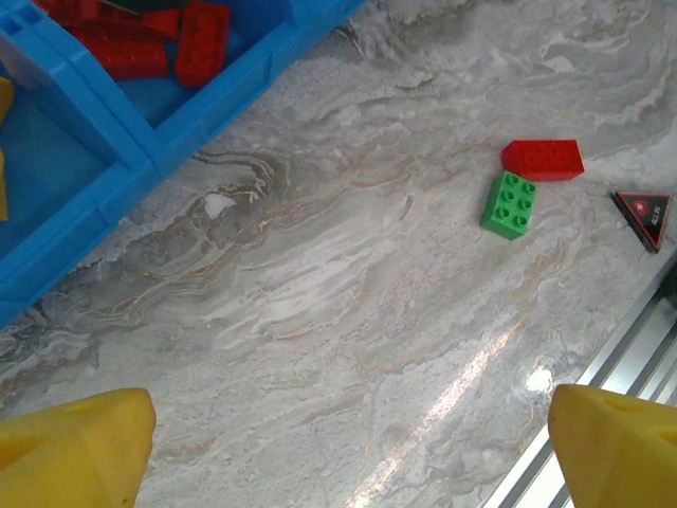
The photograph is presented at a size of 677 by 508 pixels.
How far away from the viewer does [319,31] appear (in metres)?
0.322

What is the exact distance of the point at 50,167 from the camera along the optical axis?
288 mm

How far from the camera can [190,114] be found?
26.4cm

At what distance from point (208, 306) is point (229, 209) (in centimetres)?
7.4

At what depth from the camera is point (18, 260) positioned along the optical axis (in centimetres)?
22.3

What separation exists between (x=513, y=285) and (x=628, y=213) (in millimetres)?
142

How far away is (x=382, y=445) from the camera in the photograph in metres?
0.291

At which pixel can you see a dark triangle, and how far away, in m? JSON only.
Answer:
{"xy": [644, 207], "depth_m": 0.382}

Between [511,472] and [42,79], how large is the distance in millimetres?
388

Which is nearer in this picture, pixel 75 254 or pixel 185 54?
pixel 75 254

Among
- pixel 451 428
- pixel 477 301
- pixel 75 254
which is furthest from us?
pixel 477 301

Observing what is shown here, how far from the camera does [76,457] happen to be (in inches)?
2.72

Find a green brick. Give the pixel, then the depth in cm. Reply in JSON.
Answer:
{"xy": [508, 204], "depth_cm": 33.9}

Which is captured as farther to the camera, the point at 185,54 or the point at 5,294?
the point at 185,54

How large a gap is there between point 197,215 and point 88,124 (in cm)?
9.6

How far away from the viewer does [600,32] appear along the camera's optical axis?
0.437 metres

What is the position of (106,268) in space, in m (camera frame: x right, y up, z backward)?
(-0.163, -0.009, -0.283)

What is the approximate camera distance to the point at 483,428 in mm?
309

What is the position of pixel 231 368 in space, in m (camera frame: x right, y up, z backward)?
(-0.077, -0.078, -0.283)

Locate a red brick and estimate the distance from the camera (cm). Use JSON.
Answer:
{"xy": [542, 159], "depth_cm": 35.3}
